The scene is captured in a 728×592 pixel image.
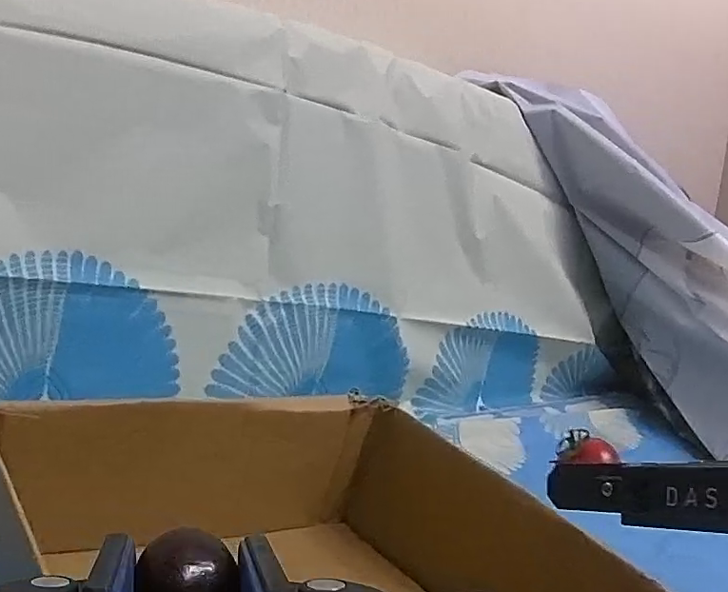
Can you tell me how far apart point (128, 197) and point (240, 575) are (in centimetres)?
53.0

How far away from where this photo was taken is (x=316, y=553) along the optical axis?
0.469 m

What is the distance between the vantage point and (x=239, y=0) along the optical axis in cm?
82.1

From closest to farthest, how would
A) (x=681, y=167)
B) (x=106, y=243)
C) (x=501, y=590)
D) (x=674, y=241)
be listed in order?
(x=501, y=590)
(x=106, y=243)
(x=674, y=241)
(x=681, y=167)

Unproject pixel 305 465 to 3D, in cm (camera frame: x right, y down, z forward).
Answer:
(-3.9, 11.7, 48.1)

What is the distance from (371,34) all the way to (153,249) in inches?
20.29

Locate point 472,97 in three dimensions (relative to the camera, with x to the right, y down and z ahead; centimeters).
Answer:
(15.7, -27.0, 94.3)

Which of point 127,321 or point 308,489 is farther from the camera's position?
point 127,321

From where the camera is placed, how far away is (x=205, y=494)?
43.7 centimetres

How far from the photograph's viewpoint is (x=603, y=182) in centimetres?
103.8

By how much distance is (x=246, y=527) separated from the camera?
1.536 feet

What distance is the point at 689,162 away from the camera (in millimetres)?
1778

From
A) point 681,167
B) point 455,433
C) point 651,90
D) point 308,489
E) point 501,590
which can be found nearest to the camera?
point 501,590

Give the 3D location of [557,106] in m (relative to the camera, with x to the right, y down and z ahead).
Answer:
(0.302, -0.288, 1.029)

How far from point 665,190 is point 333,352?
589mm

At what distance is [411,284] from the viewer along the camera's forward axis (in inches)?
33.53

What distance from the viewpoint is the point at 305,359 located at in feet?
2.468

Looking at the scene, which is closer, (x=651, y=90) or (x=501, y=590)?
(x=501, y=590)

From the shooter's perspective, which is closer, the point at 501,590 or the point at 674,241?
the point at 501,590

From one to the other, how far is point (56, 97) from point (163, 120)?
0.105 meters

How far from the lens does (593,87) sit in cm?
137.1

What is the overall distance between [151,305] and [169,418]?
0.246m

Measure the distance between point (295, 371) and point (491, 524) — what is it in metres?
0.363
